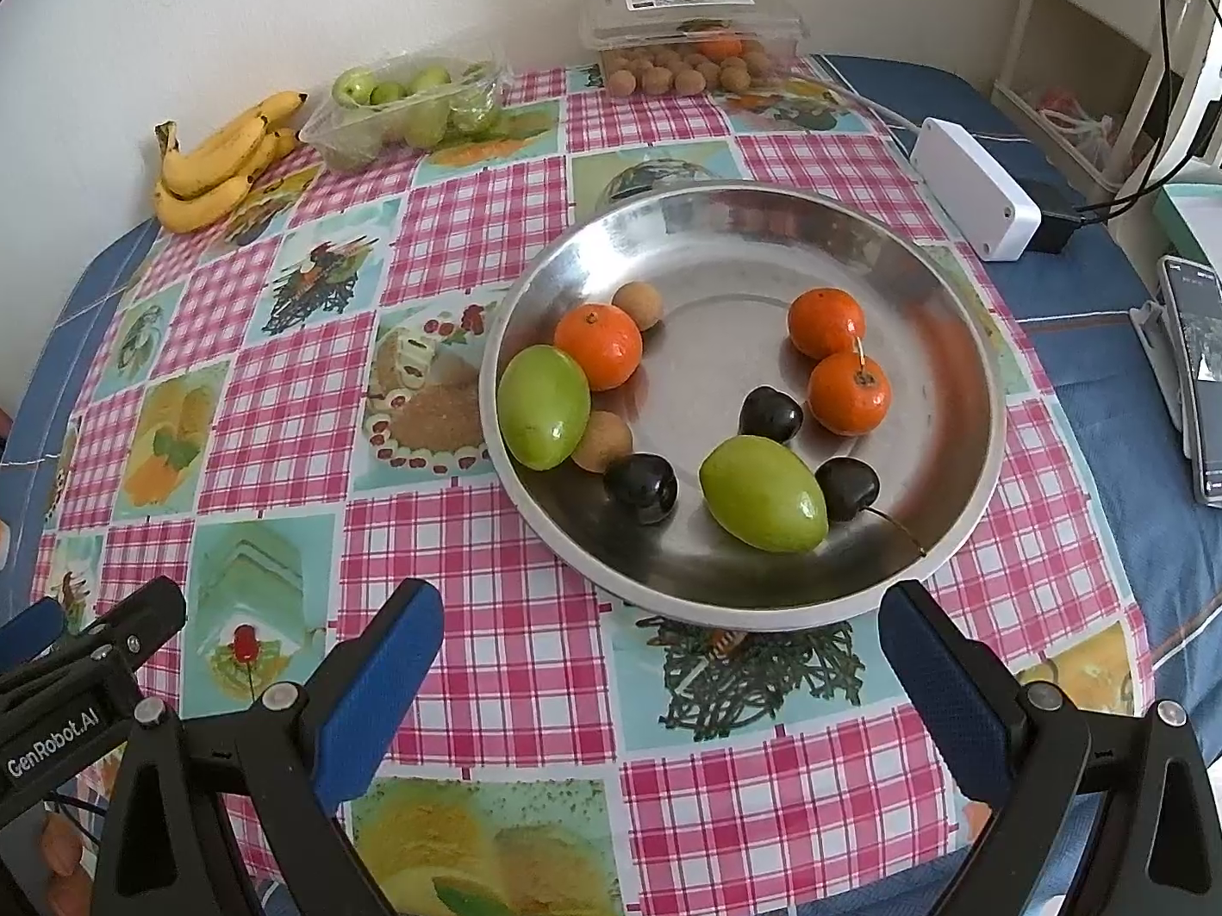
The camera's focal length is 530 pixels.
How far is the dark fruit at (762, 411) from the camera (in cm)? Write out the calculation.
Actual size: about 2.6 cm
Edge pixels: (742, 406), (801, 421)
Size in the image = sqrt((801 - 742)^2 + (421 - 406)^2) = 61 px
Distance from the camera = focal length * actual size / size in the image = 530 * 2.6 / 61 = 22.6 cm
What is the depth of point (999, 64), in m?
0.43
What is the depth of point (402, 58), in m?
0.37
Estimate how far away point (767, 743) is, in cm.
17.0
